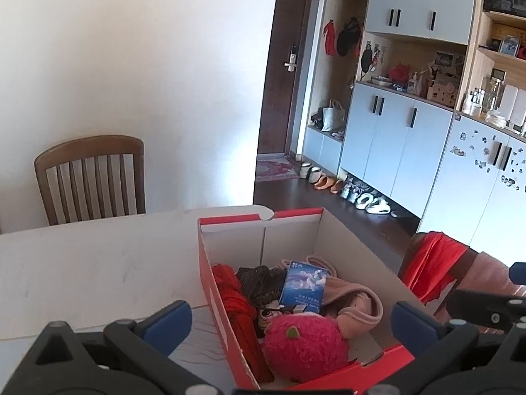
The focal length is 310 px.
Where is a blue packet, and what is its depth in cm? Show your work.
Position in the image: (305, 285)
Edge pixels: (284, 282), (323, 292)
Span in pixels = sqrt((323 - 284)**2 + (292 - 282)**2) = 40 px
Physical span ~ 5.2 cm
Depth = focal length * physical span / span in pixels = 310 * 5.2 / 40 = 40.3 cm
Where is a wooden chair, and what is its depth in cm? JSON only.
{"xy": [93, 181], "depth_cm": 101.0}
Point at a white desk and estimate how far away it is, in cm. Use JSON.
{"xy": [72, 264], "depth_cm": 43.3}
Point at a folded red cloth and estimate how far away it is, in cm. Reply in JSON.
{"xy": [238, 306], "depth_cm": 36.6}
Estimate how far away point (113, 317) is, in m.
0.370
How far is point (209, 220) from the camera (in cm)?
42.2
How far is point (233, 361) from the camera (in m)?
0.297
